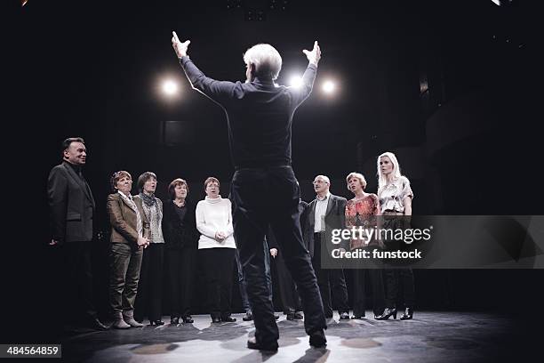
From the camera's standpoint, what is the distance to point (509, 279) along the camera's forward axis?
5.95m

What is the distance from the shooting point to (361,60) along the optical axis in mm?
7551

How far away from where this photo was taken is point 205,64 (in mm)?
7871

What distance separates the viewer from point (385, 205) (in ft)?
13.2

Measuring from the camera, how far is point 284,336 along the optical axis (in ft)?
9.35

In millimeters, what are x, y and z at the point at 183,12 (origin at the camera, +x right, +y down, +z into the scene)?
(-1237, -2357, 5812)

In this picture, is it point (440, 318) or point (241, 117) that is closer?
point (241, 117)

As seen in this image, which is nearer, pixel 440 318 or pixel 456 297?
pixel 440 318

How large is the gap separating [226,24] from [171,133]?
3.06 m

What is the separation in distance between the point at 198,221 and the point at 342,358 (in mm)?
2755

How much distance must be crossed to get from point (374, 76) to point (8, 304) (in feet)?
23.7

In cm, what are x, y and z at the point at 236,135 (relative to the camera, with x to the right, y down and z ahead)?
(-20, -26, 234)

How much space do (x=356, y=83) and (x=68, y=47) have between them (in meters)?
5.05

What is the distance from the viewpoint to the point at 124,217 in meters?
4.05

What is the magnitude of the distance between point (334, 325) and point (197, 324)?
1.35 metres

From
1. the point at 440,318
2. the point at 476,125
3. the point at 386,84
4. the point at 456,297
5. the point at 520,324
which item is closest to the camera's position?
the point at 520,324

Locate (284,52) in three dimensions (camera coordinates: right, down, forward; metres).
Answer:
(0.20, -2.10, 6.81)

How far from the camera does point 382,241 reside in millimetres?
4000

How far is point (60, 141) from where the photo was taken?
4504mm

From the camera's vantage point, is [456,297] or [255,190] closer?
[255,190]

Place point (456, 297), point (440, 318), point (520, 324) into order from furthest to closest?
point (456, 297), point (440, 318), point (520, 324)

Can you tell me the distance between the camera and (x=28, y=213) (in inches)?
148

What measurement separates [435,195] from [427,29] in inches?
184
